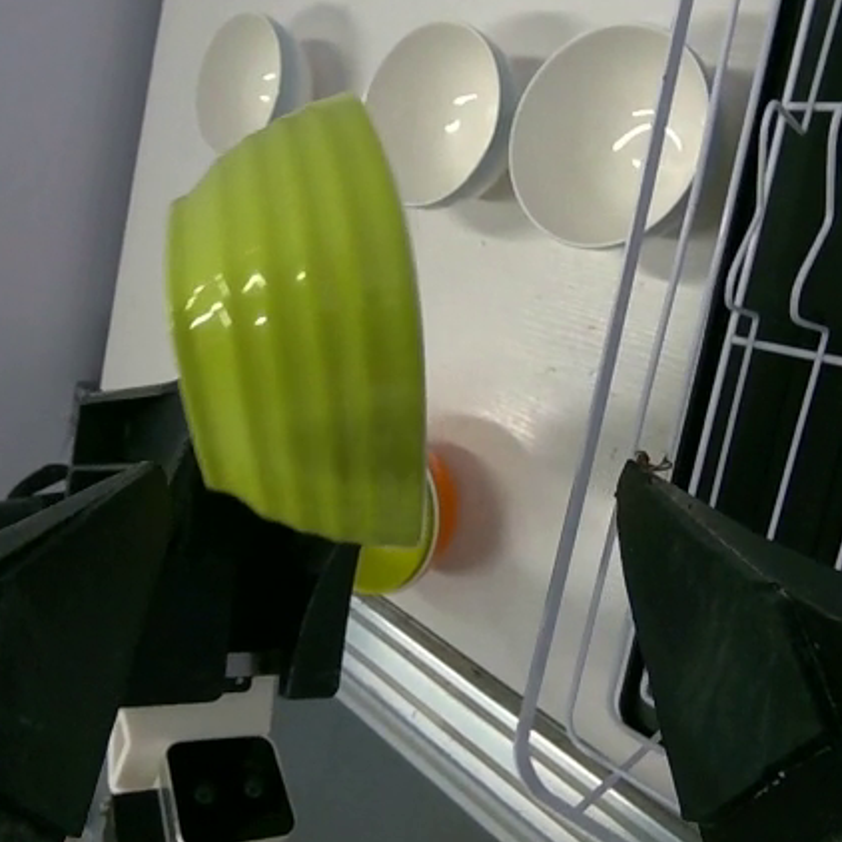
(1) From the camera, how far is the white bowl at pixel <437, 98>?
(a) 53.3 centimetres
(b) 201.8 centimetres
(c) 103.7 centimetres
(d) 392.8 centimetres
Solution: (a)
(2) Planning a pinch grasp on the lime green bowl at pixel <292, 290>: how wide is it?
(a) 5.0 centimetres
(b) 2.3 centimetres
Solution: (a)
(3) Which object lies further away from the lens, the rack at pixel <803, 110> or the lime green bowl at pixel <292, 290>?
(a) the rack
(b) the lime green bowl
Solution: (a)
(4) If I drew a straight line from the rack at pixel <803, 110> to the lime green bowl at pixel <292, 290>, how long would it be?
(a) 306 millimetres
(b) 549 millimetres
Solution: (a)
